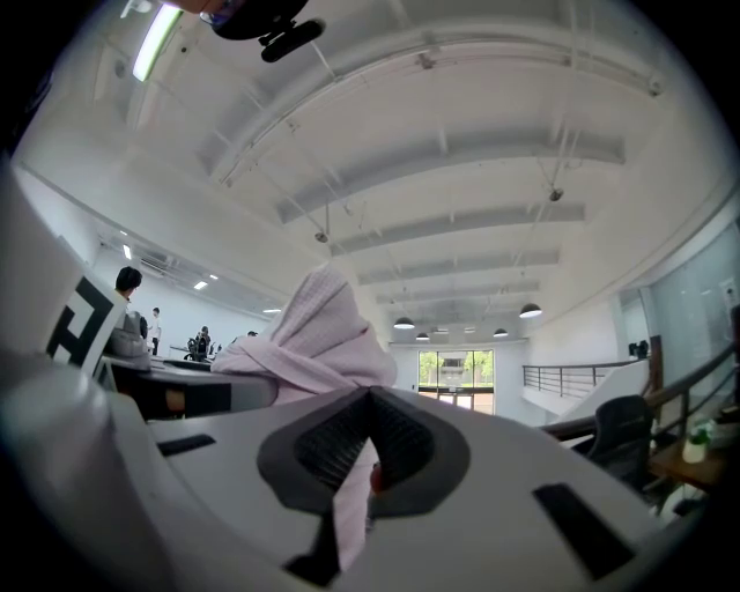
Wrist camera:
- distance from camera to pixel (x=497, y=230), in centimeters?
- Estimated at 289.2 cm.
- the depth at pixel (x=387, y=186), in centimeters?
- 210.7 cm or so.
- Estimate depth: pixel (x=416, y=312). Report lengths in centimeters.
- 618.6 cm, roughly.
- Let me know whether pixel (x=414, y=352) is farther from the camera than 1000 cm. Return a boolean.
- False
